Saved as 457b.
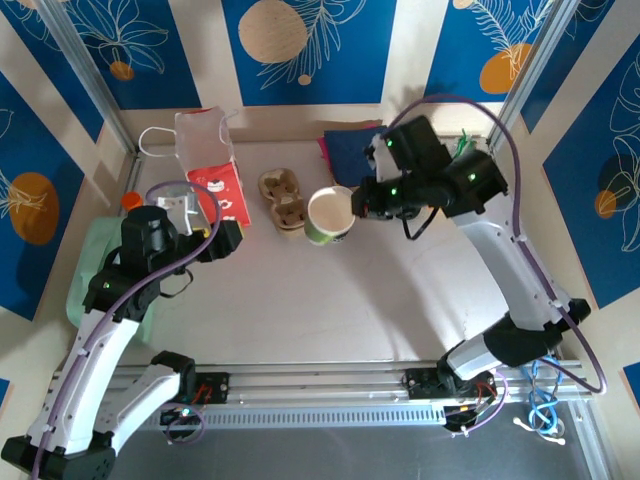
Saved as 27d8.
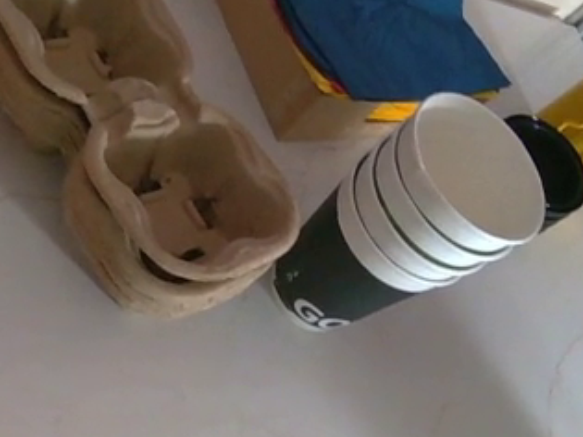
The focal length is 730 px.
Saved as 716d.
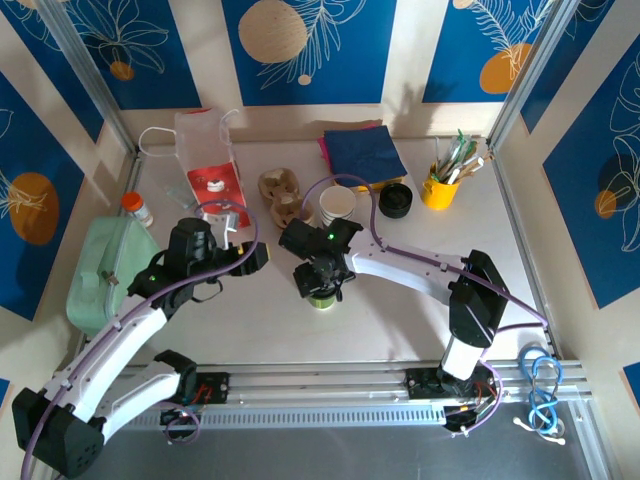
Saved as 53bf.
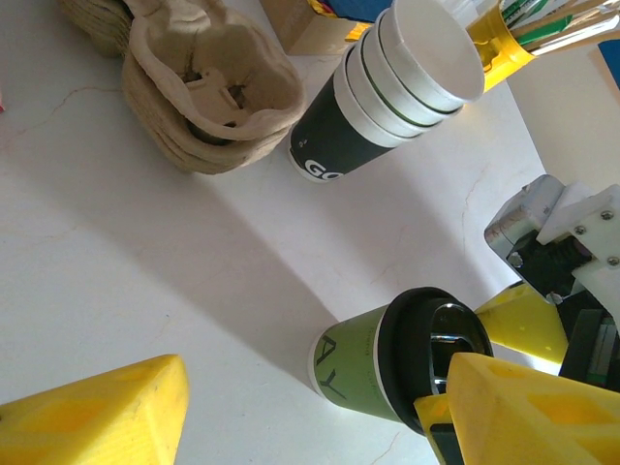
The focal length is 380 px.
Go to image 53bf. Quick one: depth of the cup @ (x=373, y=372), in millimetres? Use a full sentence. The distance between the lens and the cup @ (x=373, y=372) is 220mm.
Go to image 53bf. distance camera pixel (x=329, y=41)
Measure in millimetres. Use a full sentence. The camera is separated from pixel (x=329, y=41) by 410mm.
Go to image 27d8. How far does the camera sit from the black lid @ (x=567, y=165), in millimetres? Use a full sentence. The distance from the camera to the black lid @ (x=567, y=165) is 535mm.
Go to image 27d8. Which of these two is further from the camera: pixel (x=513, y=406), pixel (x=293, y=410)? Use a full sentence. Between pixel (x=513, y=406) and pixel (x=293, y=410), the one lying at greater depth is pixel (x=513, y=406).
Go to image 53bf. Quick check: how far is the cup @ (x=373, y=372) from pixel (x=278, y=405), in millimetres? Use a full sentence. The actual distance between the cup @ (x=373, y=372) and pixel (x=278, y=405) is close to 98mm.
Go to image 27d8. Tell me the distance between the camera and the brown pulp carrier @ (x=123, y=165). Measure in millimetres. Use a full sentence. The camera's distance to the brown pulp carrier @ (x=123, y=165) comes out to 383mm.
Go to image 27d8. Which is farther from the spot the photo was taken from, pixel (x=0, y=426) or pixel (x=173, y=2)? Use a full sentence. Of the two, pixel (x=0, y=426) and pixel (x=173, y=2), the farther is pixel (x=173, y=2).
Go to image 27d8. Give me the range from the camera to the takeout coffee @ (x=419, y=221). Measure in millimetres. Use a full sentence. The range from the camera to the takeout coffee @ (x=419, y=221) is 358mm.
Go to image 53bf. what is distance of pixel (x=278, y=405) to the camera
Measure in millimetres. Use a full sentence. Pixel (x=278, y=405) lies at roughly 281mm from the camera.
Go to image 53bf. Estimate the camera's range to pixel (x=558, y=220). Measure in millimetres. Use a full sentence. The distance from the camera to pixel (x=558, y=220) is 137mm.
